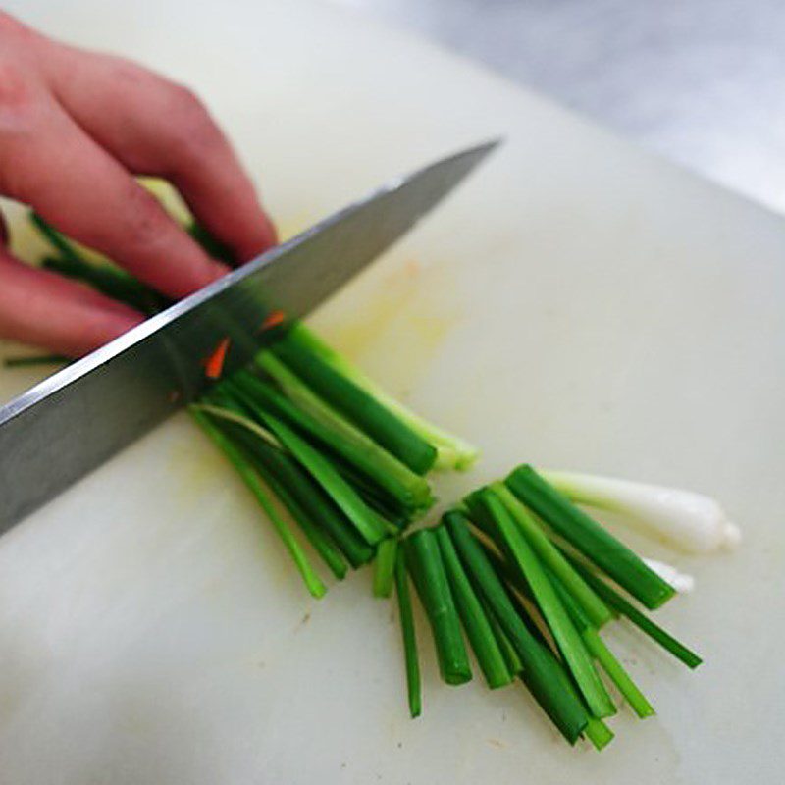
[request] Please estimate the real-world length of the cut scallion piece at [548, 603], taking its longest visible dimension. I need it in cm. Return JSON.
[reply] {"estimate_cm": 5.0}
[request] How long is the green onion at [519, 634], as best you can tell? I need it in cm. Return JSON.
[reply] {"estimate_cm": 5.0}
[request] So how far away from us is the green onion at [519, 634] in this picture? I need it in cm. Return JSON.
[reply] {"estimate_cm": 24.8}
[request] I need the actual distance from the cut scallion piece at [548, 603] to the green onion at [519, 634], not the on-screen one. I need it in cm. Return JSON.
[reply] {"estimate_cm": 0.8}
